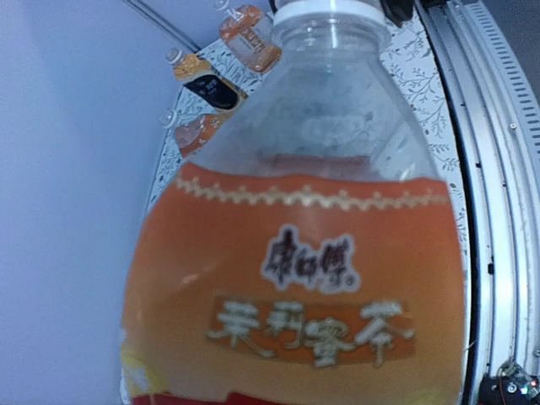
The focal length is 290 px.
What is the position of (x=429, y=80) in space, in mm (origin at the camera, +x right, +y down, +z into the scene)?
(249, -183, 371)

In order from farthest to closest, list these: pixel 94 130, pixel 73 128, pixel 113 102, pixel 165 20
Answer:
pixel 165 20
pixel 113 102
pixel 94 130
pixel 73 128

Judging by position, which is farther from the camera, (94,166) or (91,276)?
(94,166)

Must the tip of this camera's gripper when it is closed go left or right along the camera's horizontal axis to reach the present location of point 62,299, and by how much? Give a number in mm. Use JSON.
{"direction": "left", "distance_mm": 473}

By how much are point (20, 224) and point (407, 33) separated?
86.9 cm

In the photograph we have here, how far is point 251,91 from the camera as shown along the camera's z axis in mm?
618

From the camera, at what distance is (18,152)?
471 millimetres

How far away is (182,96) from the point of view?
0.828 m

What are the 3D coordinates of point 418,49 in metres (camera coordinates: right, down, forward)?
(0.256, -0.254, 0.398)

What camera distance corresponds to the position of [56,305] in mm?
506

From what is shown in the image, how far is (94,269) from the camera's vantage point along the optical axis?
59.9 cm

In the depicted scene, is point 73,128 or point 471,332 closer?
point 471,332

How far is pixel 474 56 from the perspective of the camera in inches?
12.98

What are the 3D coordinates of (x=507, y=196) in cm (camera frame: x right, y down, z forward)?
(28.9, -0.3, 26.4)

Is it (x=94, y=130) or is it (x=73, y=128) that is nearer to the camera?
(x=73, y=128)

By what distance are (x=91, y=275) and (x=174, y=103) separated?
0.575 m

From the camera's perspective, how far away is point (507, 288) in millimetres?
232

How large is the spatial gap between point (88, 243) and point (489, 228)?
0.771m

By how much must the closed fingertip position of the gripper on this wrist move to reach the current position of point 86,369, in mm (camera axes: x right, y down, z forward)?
(-443, 364, 428)

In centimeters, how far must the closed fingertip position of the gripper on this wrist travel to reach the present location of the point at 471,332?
29.1

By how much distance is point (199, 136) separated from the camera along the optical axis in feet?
1.361

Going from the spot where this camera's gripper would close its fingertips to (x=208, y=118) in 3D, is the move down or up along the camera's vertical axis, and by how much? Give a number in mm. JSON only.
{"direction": "up", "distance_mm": 173}

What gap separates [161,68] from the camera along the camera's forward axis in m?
0.828

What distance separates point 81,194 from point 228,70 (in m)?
0.495

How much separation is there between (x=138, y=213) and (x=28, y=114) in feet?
1.292

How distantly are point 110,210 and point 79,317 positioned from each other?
0.281 meters

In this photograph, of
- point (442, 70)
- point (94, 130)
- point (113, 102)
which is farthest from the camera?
point (113, 102)
